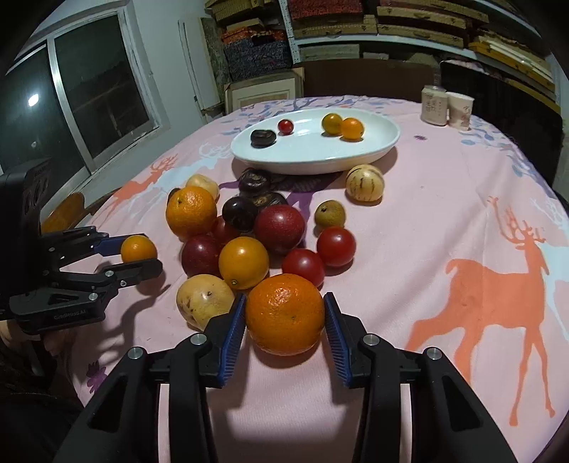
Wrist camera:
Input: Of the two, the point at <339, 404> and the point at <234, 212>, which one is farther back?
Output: point at <234, 212>
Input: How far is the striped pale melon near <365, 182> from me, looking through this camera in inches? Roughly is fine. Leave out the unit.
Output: 8
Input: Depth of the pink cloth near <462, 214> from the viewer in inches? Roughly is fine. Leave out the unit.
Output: 7
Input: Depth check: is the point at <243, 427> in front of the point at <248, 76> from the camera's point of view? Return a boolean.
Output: true
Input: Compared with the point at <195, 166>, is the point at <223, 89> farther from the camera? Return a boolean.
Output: true
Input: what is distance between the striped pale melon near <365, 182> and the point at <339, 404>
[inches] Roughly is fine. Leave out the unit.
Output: 7
